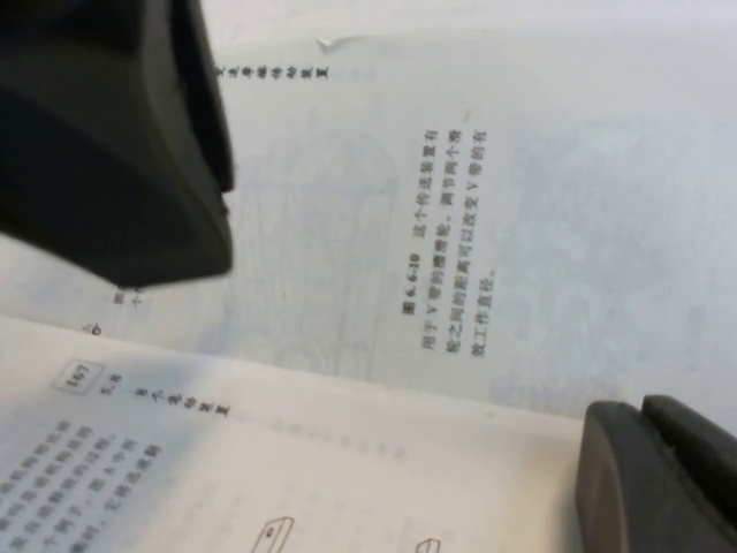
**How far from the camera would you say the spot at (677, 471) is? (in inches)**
3.5 inches

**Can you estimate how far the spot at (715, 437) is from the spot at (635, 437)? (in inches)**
0.4 inches

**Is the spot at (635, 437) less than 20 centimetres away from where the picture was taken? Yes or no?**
Yes

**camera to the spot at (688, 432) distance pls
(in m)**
0.100 metres

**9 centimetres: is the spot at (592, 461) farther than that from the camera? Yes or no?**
Yes

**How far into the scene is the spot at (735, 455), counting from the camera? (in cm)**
9.2 centimetres

